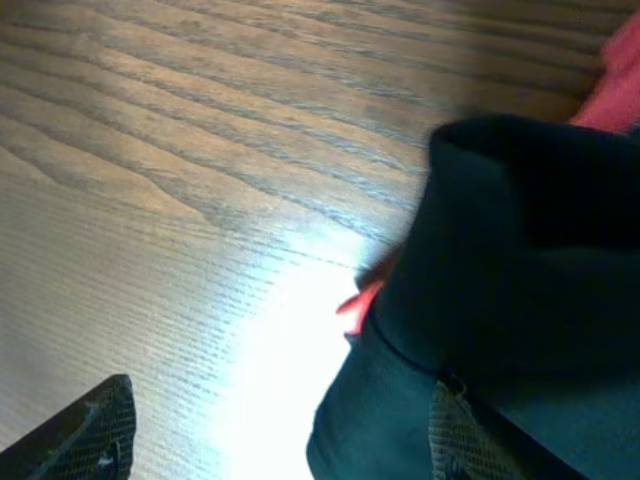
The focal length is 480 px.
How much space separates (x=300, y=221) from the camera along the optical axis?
191 millimetres

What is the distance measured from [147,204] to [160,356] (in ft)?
0.244

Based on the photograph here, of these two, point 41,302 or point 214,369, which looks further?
point 41,302

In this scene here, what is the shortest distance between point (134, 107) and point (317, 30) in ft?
0.285

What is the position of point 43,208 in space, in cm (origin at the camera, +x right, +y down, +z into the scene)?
(-13.9, -1.6, 22.7)

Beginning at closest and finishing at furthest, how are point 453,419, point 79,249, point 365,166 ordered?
1. point 453,419
2. point 365,166
3. point 79,249

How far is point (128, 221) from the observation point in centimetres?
21.4

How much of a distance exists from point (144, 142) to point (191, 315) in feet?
0.264

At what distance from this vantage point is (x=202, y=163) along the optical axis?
19.8 centimetres

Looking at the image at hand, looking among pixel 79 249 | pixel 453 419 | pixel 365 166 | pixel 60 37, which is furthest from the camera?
pixel 79 249

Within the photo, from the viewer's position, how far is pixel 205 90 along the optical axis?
0.191m

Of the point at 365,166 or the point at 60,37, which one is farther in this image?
the point at 60,37

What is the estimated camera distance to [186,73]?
0.192m

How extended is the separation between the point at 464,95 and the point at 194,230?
0.395 ft

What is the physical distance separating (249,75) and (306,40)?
1.03 inches

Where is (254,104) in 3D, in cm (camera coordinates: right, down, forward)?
(-2.6, -5.3, 18.6)

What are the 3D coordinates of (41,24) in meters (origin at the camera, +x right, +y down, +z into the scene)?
(-0.127, -0.099, 0.207)

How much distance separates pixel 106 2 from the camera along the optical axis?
19.6 cm

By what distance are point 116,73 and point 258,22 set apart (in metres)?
0.070

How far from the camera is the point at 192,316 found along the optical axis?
21.5 centimetres

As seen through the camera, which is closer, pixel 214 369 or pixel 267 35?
pixel 267 35

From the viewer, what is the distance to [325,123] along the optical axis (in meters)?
0.180

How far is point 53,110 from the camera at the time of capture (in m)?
0.214
